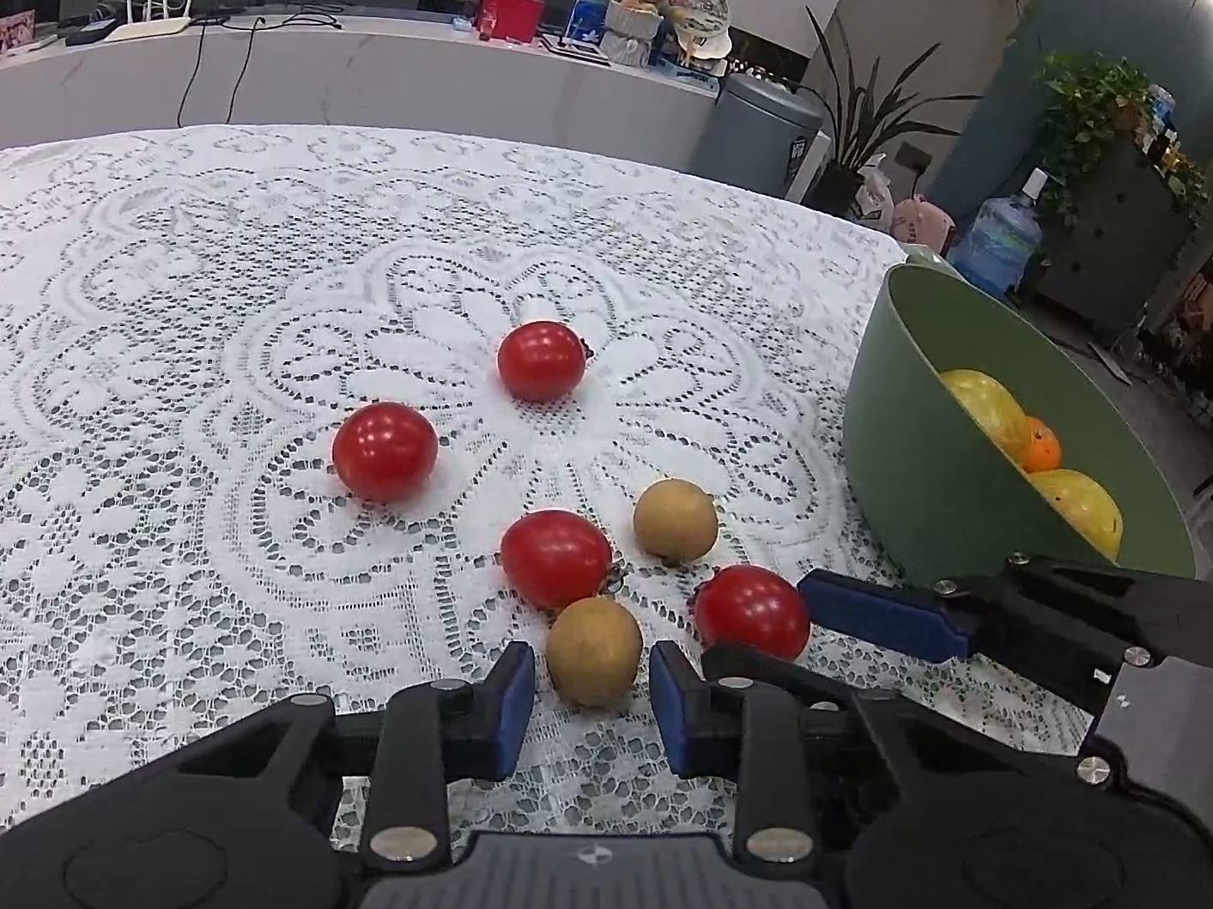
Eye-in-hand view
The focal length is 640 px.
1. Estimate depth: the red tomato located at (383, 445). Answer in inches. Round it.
7
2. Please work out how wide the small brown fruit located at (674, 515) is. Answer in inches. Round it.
1
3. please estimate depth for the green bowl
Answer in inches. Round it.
7
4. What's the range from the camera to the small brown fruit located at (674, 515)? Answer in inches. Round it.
8
